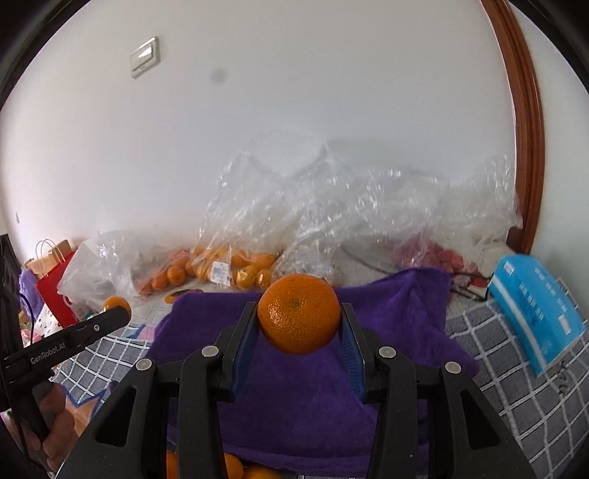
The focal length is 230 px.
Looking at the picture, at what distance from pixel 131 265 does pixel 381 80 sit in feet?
1.840

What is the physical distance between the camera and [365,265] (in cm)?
30.7

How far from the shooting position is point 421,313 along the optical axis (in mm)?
216

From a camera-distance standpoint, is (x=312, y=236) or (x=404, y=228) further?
(x=312, y=236)

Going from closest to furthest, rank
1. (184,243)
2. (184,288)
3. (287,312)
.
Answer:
(287,312) < (184,288) < (184,243)

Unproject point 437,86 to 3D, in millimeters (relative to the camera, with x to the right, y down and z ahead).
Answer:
(250, -295, 267)

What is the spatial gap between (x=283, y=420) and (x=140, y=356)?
0.237m

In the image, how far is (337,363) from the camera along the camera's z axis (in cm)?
21.6

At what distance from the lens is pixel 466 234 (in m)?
0.301

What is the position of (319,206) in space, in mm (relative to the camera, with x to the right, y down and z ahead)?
(28, -61, 303)

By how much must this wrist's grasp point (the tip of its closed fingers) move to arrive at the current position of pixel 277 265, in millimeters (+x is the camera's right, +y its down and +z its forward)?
(-31, -16, 199)

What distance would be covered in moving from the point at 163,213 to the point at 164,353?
1.146 feet

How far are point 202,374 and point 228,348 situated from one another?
18 millimetres

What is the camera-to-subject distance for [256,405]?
18.7cm

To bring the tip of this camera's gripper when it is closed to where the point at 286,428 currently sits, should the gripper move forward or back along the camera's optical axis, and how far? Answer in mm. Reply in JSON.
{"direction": "forward", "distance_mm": 33}

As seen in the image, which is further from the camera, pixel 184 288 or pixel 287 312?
pixel 184 288

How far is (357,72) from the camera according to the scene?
0.285m

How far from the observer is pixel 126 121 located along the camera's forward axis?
0.355 m

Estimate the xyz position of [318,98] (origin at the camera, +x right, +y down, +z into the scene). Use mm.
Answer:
(34, -257, 318)

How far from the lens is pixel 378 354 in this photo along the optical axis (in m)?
0.075

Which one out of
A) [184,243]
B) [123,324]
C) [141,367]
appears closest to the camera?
[141,367]

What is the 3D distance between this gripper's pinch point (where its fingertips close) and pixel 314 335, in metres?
0.033

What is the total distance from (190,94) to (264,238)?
1.077 ft

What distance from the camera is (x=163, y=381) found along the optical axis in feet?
0.199

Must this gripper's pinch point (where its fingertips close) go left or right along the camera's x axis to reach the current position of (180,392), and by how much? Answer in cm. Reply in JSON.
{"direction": "left", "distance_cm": 3.7}

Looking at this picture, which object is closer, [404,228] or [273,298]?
[273,298]

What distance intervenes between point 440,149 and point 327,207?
0.256m
